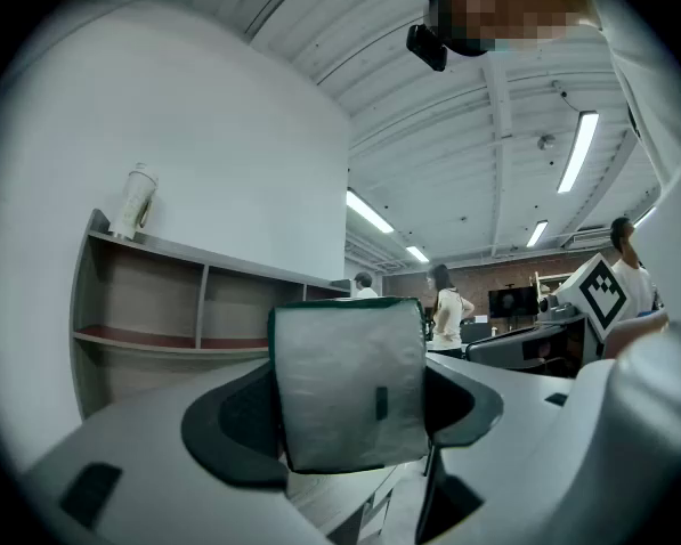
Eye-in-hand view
> Where along the depth axis is the surface at x=408, y=203, counting from the camera?
106.3 inches
> Report the depth value at the surface at x=187, y=259.
13.1 inches
> Tell me if the surface at x=298, y=319 is beyond 2 inches from the camera. Write 1 for yes and 0 for no.
1
> Depth of the surface at x=334, y=260 from the viewer?
36.3 inches
> Give the depth of the surface at x=317, y=181 relative to the camera.
35.2 inches
> So how far away from us is the surface at x=371, y=157 in this picture?
74.0 inches
> Please compute the straight-line distance between the surface at x=371, y=157 and the surface at x=307, y=390.
93.0 inches
> Tell me the distance from the viewpoint to the surface at x=307, y=390.
3.0 inches
